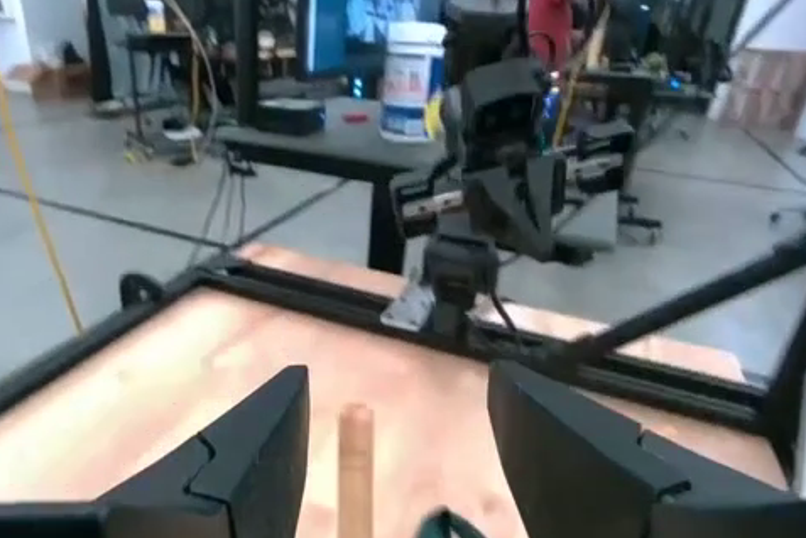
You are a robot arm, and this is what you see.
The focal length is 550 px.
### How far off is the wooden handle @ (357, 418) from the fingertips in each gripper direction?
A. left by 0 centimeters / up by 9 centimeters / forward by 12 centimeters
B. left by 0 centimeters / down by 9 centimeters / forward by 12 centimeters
B

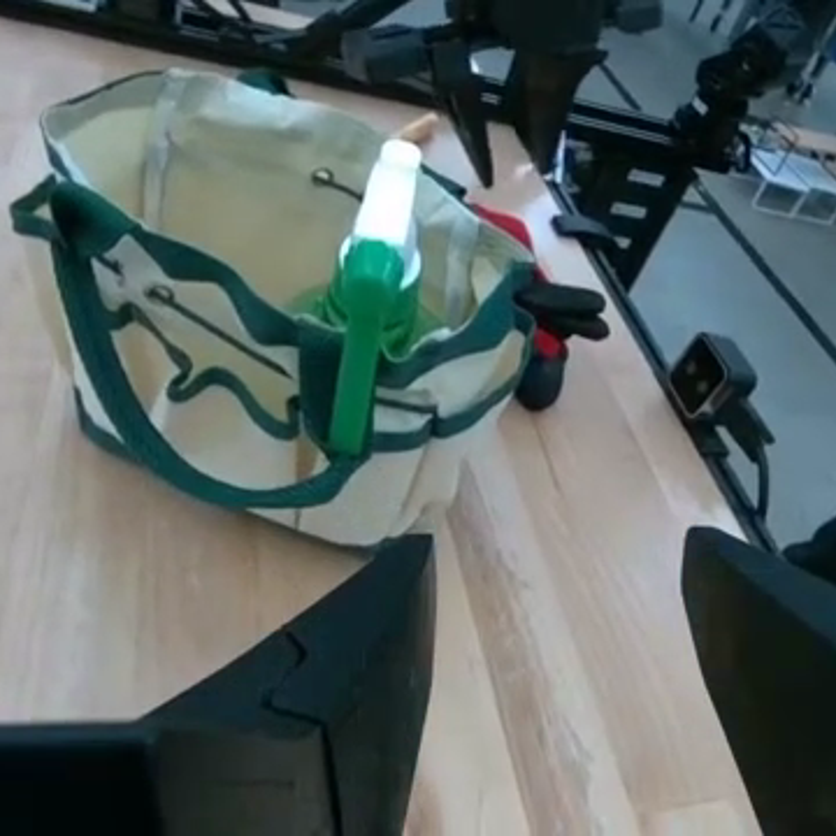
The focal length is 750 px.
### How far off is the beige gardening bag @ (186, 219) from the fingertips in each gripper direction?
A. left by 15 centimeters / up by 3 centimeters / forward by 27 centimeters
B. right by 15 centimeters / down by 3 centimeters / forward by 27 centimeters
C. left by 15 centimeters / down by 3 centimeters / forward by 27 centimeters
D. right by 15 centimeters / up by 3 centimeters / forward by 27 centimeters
A

